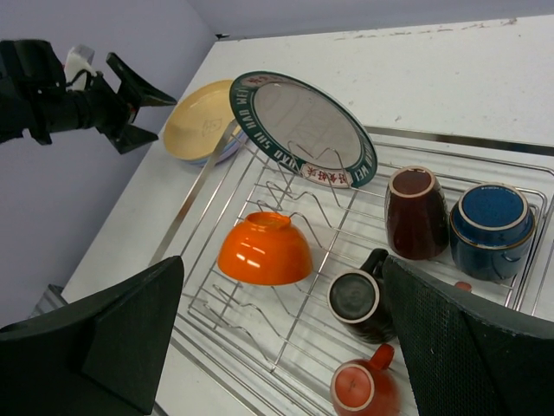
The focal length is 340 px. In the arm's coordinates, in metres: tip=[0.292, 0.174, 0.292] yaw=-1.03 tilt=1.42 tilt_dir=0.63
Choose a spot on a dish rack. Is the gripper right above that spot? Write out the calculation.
Dish rack: at (272, 344)
Where the gripper would land: (410, 343)
Error right in the picture ≈ -0.170 m
Error up in the picture ≈ 0.011 m
Picture right, in the arm's axes = (cos(yaw), sin(yaw)) = (cos(-1.03), sin(-1.03)) = (0.515, -0.857)
Picture up, in the arm's axes = (-sin(yaw), cos(yaw)) = (0.857, 0.515)
Move = error right × picture right + error up × picture up = -0.170 × (0.515, -0.857) + 0.011 × (0.857, 0.515) = (-0.078, 0.151) m
New position = tip + move = (0.292, 0.174) + (-0.078, 0.151) = (0.214, 0.325) m
Length of the move = √((-0.078)² + 0.151²) = 0.170 m
Lined up (within 0.02 m)? 0.170 ≥ 0.02, so no
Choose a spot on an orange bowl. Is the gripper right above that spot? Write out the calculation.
Orange bowl: at (264, 251)
Where the gripper would land: (410, 343)
Error right in the picture ≈ -0.117 m
Error up in the picture ≈ 0.089 m
Picture right, in the arm's axes = (cos(yaw), sin(yaw)) = (cos(-1.03), sin(-1.03)) = (0.515, -0.857)
Picture up, in the arm's axes = (-sin(yaw), cos(yaw)) = (0.857, 0.515)
Move = error right × picture right + error up × picture up = -0.117 × (0.515, -0.857) + 0.089 × (0.857, 0.515) = (0.016, 0.146) m
New position = tip + move = (0.292, 0.174) + (0.016, 0.146) = (0.308, 0.320) m
Length of the move = √(0.016² + 0.146²) = 0.147 m
Lined up (within 0.02 m)? 0.147 ≥ 0.02, so no
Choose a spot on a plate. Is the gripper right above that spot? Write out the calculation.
Plate: at (299, 126)
Where the gripper would land: (410, 343)
Error right in the picture ≈ -0.066 m
Error up in the picture ≈ 0.237 m
Picture right, in the arm's axes = (cos(yaw), sin(yaw)) = (cos(-1.03), sin(-1.03)) = (0.515, -0.857)
Picture up, in the arm's axes = (-sin(yaw), cos(yaw)) = (0.857, 0.515)
Move = error right × picture right + error up × picture up = -0.066 × (0.515, -0.857) + 0.237 × (0.857, 0.515) = (0.169, 0.179) m
New position = tip + move = (0.292, 0.174) + (0.169, 0.179) = (0.461, 0.353) m
Length of the move = √(0.169² + 0.179²) = 0.246 m
Lined up (within 0.02 m)? 0.246 ≥ 0.02, so no
